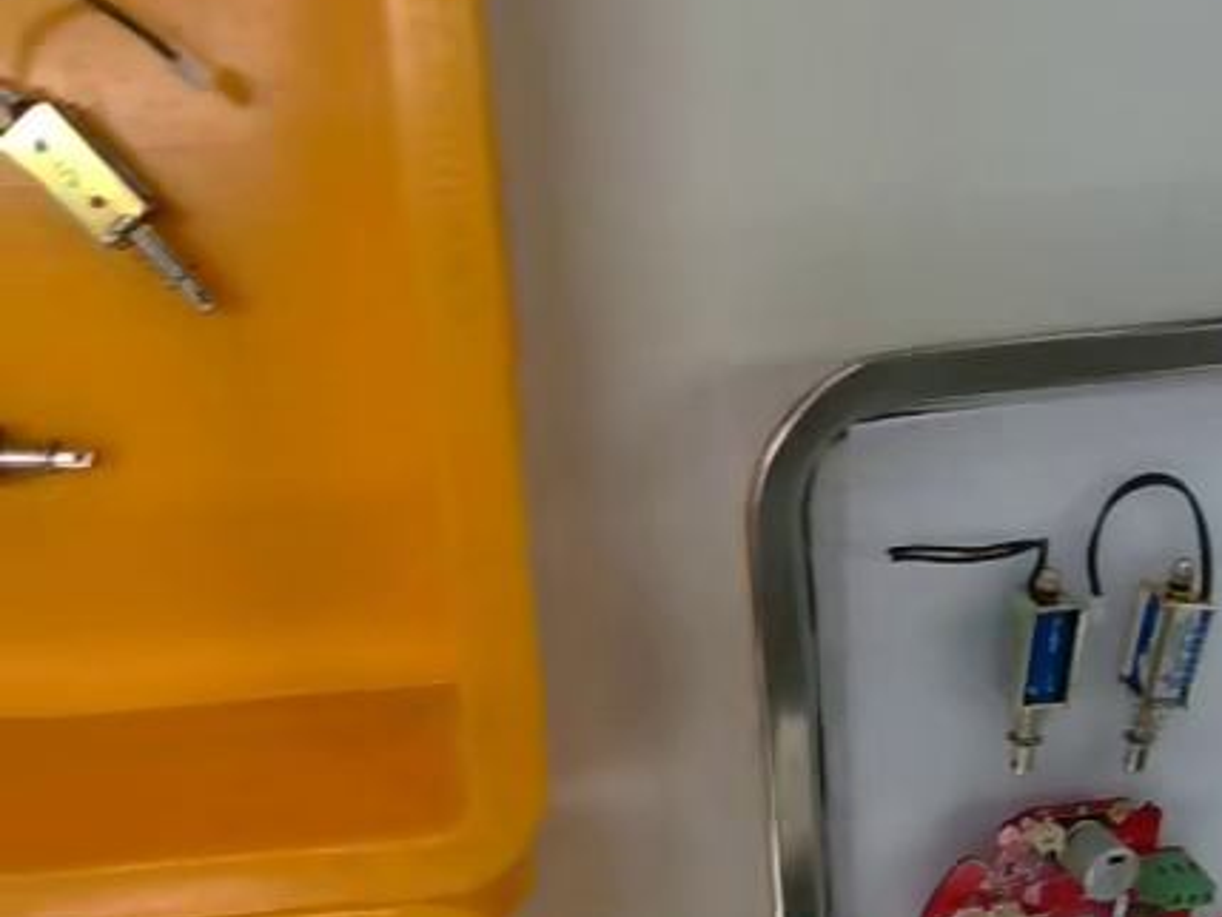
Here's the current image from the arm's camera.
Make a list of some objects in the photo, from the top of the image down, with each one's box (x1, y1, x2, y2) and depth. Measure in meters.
1. small metal solenoid: [0, 94, 214, 313], 0.230 m
2. small metal solenoid: [1119, 558, 1213, 772], 0.303 m
3. small metal solenoid: [1008, 567, 1085, 775], 0.283 m

